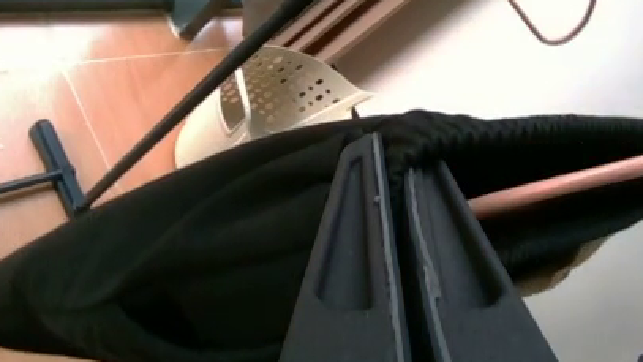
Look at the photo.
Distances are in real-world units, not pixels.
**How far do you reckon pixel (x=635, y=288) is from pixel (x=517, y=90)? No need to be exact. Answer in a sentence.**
The segment joining pixel (x=635, y=288) and pixel (x=517, y=90) has a length of 61 cm.

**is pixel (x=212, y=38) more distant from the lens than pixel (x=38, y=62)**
Yes.

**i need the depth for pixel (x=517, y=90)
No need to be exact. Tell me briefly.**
Pixel (x=517, y=90) lies at roughly 143 cm from the camera.

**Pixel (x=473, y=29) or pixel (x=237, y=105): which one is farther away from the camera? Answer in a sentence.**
Of pixel (x=473, y=29) and pixel (x=237, y=105), the camera is farther from pixel (x=473, y=29).

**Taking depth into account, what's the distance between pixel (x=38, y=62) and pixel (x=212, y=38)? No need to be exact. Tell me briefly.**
The straight-line distance between pixel (x=38, y=62) and pixel (x=212, y=38) is 51 cm.

